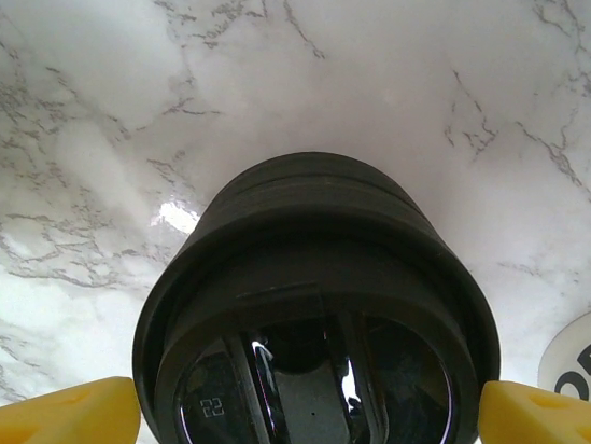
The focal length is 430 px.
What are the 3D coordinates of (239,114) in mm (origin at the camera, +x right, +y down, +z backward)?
(-18, -35, -140)

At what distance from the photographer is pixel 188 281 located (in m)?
0.093

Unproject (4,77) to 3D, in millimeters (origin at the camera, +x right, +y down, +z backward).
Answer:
(-92, -46, -137)

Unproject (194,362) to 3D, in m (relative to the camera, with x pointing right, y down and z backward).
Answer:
(-0.021, 0.029, -0.086)

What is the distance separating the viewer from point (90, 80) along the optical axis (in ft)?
0.449

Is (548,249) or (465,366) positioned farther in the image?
(548,249)

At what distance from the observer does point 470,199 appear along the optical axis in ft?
0.486

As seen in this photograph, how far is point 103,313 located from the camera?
16.7 centimetres

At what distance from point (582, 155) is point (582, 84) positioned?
0.024 m

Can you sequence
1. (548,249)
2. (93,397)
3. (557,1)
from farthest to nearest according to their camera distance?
(548,249) → (557,1) → (93,397)

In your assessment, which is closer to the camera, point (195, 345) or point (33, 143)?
point (195, 345)

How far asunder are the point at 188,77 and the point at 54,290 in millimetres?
97

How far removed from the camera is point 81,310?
0.547 feet

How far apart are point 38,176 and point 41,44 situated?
4.3cm

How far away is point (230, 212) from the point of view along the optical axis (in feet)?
0.321

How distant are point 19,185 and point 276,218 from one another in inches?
4.34

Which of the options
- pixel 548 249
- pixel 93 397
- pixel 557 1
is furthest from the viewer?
pixel 548 249

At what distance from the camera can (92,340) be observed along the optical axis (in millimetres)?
171

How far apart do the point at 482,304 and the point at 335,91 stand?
0.262 feet

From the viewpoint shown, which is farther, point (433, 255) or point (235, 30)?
point (235, 30)

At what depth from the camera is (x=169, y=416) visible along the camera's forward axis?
0.093m

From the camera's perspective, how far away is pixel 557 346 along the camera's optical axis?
165 millimetres
